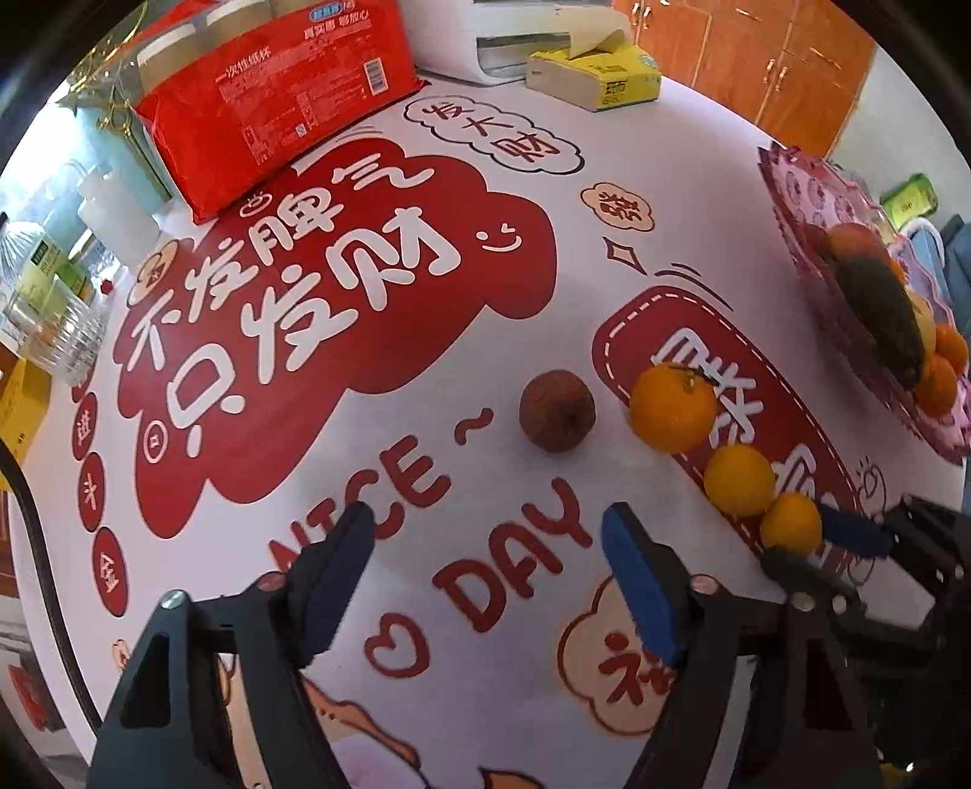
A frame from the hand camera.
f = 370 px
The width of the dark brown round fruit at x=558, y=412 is 3.0 centimeters.
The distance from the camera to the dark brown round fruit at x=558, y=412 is 13.9 centimeters.
